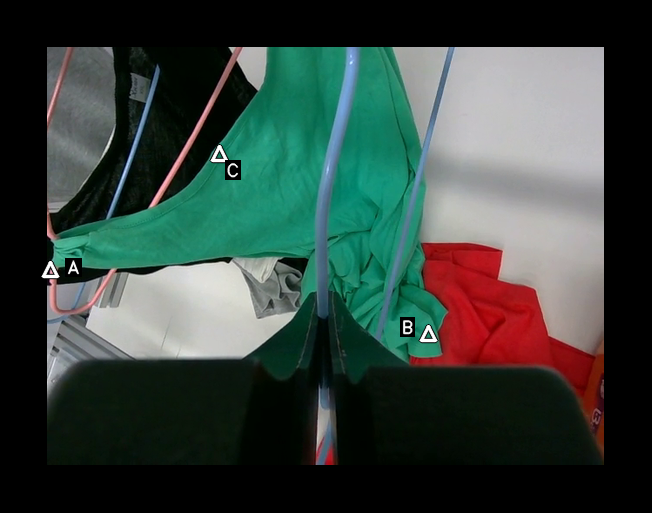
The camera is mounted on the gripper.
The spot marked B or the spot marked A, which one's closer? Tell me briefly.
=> That's the spot marked A.
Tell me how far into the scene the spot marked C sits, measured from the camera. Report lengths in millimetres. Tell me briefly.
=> 318 millimeters or so.
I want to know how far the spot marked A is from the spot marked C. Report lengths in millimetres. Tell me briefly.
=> Somewhere around 167 millimeters.
